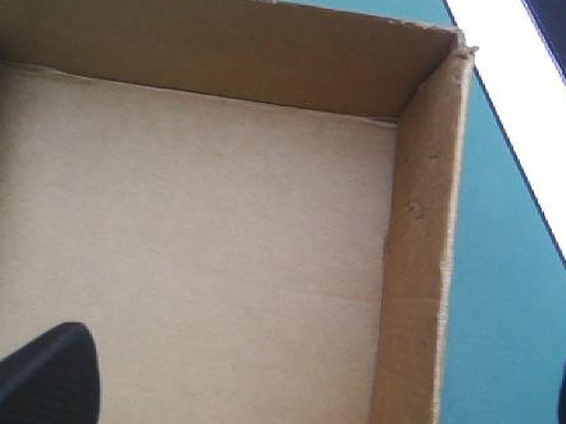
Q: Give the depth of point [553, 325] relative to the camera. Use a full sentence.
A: Looking through the camera, point [553, 325] is about 33.7 centimetres away.
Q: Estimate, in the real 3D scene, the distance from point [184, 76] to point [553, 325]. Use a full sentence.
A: The vector from point [184, 76] to point [553, 325] has a length of 23.8 centimetres.
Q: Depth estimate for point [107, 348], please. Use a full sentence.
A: Point [107, 348] has a depth from the camera of 33.2 centimetres.
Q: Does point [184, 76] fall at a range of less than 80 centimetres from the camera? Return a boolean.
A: true
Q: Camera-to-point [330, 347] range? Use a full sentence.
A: The estimated depth of point [330, 347] from the camera is 32.8 centimetres.
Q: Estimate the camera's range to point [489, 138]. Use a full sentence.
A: The camera's distance to point [489, 138] comes out to 35.6 centimetres.
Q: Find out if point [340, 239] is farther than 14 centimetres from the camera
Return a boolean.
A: true
